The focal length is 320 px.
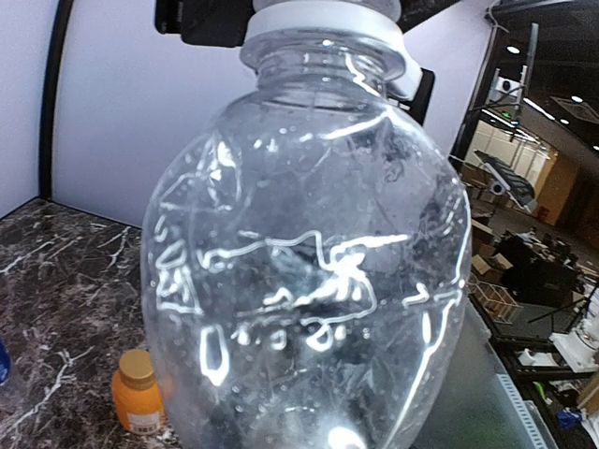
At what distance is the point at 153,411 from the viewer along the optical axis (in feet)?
0.91

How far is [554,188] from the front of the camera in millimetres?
3652

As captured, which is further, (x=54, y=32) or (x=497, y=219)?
(x=497, y=219)

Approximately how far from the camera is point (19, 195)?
0.61 metres

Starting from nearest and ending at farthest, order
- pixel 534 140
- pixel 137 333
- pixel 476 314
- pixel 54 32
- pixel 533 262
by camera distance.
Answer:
pixel 137 333 < pixel 54 32 < pixel 476 314 < pixel 533 262 < pixel 534 140

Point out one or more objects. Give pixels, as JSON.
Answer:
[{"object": "cap", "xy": [323, 17]}]

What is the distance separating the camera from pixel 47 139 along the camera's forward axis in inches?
25.67

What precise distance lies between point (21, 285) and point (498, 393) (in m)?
0.93

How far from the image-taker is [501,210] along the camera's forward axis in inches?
158.93

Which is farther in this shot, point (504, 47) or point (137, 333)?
point (504, 47)

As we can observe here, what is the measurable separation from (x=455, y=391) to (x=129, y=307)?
605 millimetres

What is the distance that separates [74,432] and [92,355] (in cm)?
12.4

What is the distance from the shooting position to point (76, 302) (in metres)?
0.44

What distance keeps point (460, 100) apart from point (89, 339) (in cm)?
86.3

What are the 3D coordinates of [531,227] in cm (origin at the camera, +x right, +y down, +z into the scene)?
(343.4, 2.6, 373.2)

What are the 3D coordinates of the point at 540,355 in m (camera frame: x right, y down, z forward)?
(0.670, 0.350, 0.636)

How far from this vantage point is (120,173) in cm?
71.6

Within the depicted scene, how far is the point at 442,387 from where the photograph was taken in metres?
0.50
